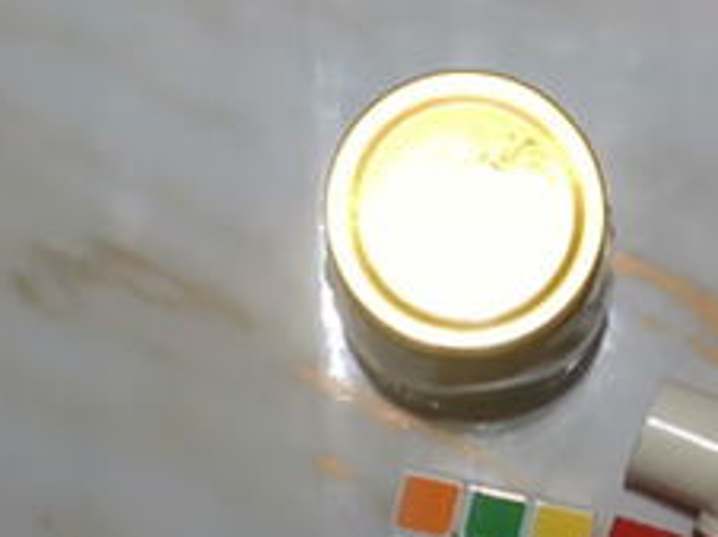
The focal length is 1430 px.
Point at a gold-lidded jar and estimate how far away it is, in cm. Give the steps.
Pixel: (465, 179)
Opposite edges: (328, 243), (608, 243)
Size in the image = 608 - 328 = 280 px
Actual size ≈ 7.0 cm
Depth = focal length · actual size / size in the image = 1430 · 7.0 / 280 = 35.8 cm
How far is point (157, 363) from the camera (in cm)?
44.3
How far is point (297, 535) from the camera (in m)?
0.44
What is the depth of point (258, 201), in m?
0.45
